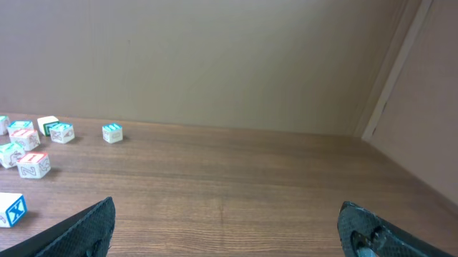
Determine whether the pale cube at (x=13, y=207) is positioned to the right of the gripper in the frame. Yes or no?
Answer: No
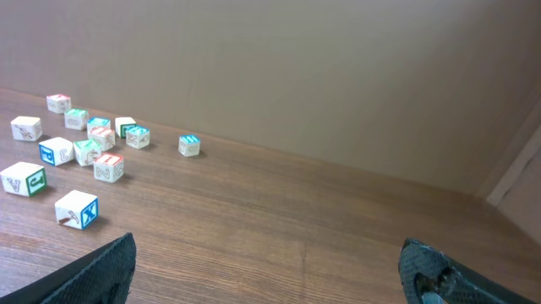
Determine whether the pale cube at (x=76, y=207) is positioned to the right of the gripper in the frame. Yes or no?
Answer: No
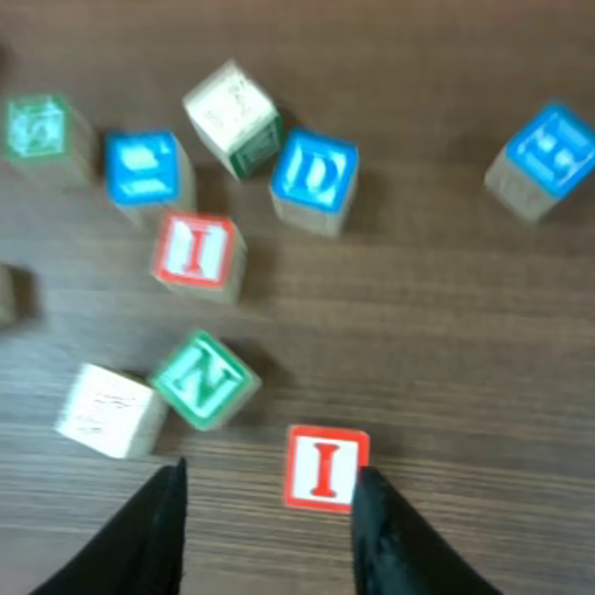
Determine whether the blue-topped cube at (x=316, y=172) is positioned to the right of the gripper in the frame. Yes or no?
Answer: Yes
